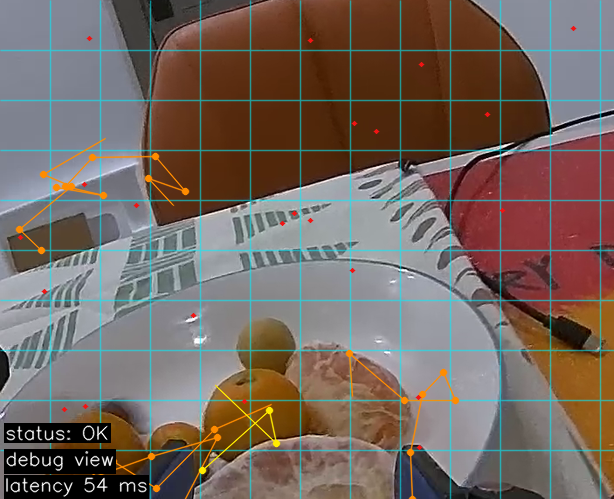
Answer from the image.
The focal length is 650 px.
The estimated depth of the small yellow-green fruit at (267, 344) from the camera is 28.9 centimetres.
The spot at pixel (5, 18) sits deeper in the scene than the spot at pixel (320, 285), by 124.3 centimetres.
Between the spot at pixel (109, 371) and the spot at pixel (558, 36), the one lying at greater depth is the spot at pixel (558, 36).
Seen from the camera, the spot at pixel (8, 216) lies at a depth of 170.2 centimetres.
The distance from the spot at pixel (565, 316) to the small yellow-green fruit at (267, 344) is 14.3 centimetres.
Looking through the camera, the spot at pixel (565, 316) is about 29.5 centimetres away.
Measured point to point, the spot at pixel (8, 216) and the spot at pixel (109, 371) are 159.6 centimetres apart.
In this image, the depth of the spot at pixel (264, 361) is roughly 28.8 centimetres.
